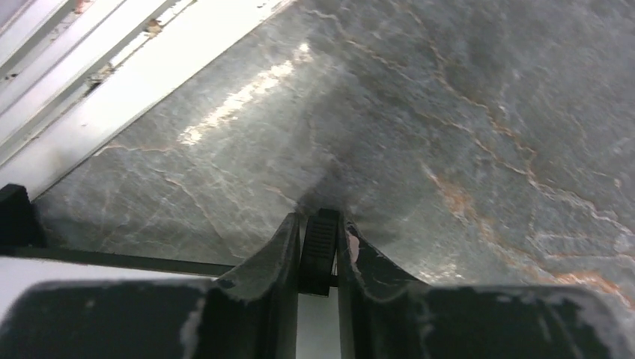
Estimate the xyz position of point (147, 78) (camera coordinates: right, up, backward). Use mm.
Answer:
(-74, 43, -136)

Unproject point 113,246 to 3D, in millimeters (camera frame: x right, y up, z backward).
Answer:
(-110, -35, -169)

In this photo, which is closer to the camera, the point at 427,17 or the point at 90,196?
the point at 427,17

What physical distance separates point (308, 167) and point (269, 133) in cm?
2.2

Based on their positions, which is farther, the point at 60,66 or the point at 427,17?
the point at 60,66

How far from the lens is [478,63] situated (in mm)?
123

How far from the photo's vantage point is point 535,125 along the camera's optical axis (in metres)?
0.13

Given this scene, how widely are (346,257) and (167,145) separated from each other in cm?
10.0

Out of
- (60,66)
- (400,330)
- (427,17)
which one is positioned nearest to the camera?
(400,330)

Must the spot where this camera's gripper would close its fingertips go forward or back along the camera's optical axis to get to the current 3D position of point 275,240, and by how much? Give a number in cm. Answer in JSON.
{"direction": "back", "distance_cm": 4.1}

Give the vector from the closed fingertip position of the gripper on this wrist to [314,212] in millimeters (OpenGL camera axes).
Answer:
(-2, 3, -4)

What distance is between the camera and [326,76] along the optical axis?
0.422 ft

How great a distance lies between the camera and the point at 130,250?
169 millimetres

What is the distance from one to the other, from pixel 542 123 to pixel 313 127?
93 millimetres

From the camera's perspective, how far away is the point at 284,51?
12.6 cm

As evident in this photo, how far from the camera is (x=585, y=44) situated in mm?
118

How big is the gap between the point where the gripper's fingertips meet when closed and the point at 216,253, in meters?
0.06

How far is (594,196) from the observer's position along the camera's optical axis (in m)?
0.14

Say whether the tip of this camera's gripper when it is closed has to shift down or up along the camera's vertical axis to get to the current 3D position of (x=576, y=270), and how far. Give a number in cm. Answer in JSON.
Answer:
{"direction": "down", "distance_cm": 2.5}

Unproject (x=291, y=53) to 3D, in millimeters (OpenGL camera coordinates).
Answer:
(-12, 50, -126)

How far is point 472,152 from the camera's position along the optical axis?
0.14 meters

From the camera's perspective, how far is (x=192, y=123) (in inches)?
5.51

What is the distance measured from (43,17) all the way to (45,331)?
16.0 cm

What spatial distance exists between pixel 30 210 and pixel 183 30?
123 millimetres

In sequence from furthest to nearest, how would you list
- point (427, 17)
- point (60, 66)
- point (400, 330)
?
point (60, 66)
point (427, 17)
point (400, 330)

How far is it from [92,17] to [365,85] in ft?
0.38

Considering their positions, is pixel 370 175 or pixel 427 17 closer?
pixel 427 17
